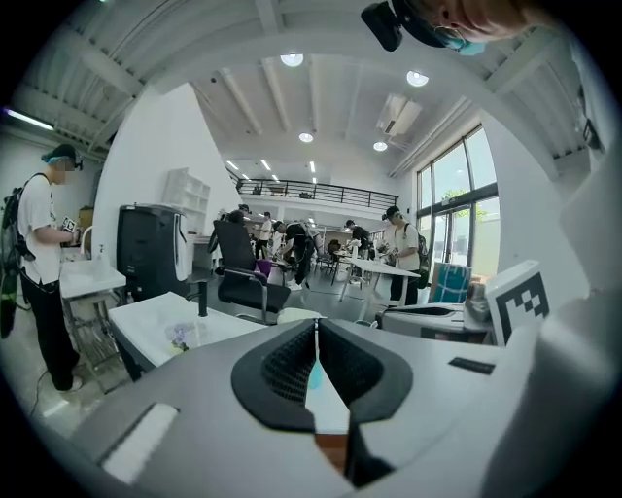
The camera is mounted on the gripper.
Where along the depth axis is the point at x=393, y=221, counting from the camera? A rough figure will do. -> 1.8 metres
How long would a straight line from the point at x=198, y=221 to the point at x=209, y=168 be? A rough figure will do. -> 1.2 metres
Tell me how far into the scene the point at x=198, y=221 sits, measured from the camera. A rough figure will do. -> 2.7 metres
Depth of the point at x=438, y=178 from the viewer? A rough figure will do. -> 3.7 metres
